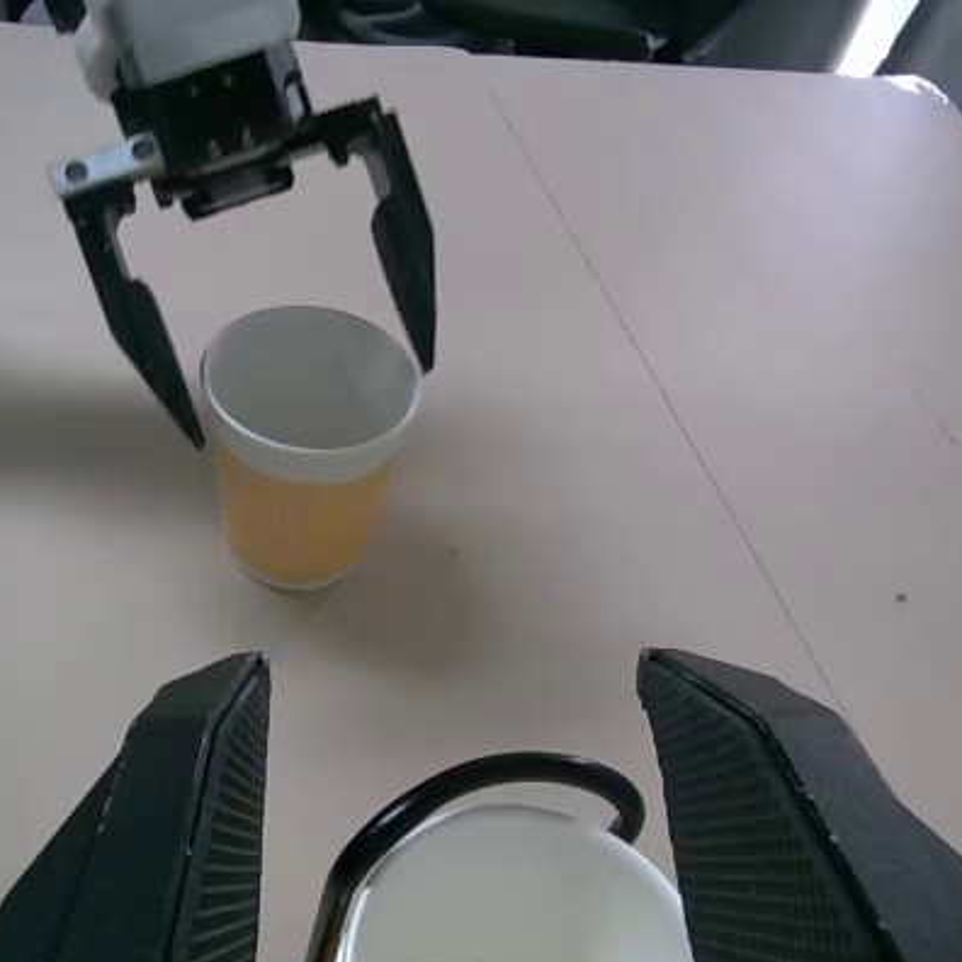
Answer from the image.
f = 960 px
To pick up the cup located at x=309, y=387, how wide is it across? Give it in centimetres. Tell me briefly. About 6.3 centimetres across.
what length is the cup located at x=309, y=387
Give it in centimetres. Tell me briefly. Maybe 9.6 centimetres.
